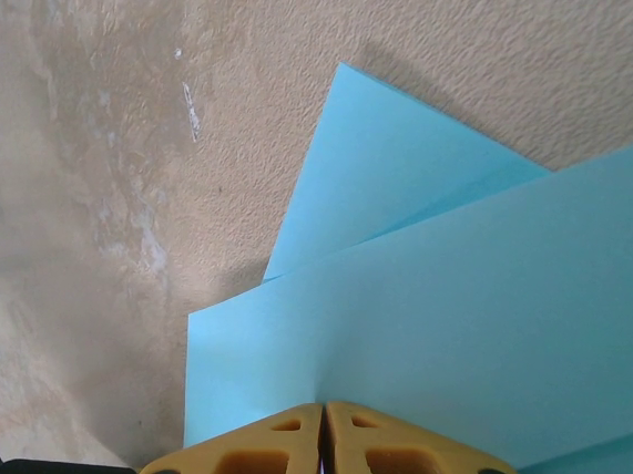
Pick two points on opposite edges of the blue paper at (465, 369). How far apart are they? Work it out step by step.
True size ~ 3.7 cm
Opposite edges: (414, 225), (496, 454)
Apparent size = sqrt((496 - 414)**2 + (454 - 225)**2) = 243 px
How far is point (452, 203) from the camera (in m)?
0.063
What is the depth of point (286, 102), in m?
0.078
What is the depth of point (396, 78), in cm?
6.4
